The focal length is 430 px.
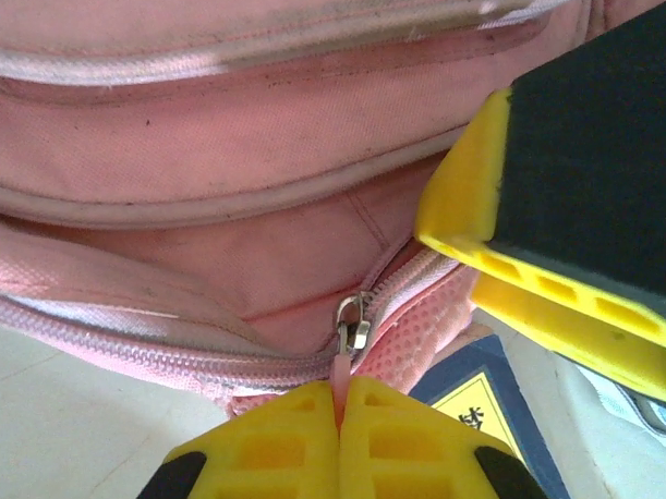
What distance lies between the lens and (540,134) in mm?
78

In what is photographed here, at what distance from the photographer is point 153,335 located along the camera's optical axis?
0.102 m

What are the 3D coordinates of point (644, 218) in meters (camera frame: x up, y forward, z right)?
(0.005, 0.062, 0.046)

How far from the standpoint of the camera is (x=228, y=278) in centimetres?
12.2

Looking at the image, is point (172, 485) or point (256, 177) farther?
point (256, 177)

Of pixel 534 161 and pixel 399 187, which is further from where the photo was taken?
pixel 399 187

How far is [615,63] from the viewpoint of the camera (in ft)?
0.243

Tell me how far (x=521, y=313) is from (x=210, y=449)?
105mm

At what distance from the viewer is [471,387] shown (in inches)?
7.33

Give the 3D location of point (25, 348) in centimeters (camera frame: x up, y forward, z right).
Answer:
(-3.3, 14.1, -10.2)

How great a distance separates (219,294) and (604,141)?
0.098 m

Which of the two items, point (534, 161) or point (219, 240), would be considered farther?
point (219, 240)

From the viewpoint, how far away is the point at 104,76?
0.094m

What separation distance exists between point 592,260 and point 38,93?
0.122 metres

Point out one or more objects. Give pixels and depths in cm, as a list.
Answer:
- metal zip slider (352,324): 11.1 cm

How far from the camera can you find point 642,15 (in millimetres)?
74

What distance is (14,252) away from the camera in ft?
0.304

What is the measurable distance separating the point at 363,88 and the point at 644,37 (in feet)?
0.227
